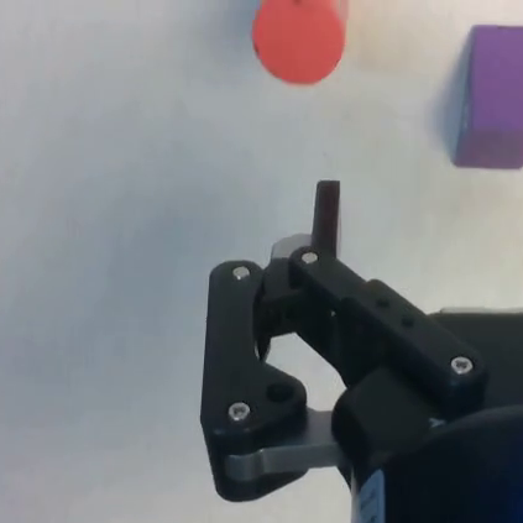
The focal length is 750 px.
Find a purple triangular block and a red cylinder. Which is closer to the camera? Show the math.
Purple triangular block: at (501, 97), depth ≈ 28.0 cm
Red cylinder: at (301, 36), depth ≈ 23.1 cm
Comparison: 23.1 < 28.0
Closer to the camera: red cylinder
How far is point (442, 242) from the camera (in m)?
0.344
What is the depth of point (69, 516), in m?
0.457
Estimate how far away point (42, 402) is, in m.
0.402
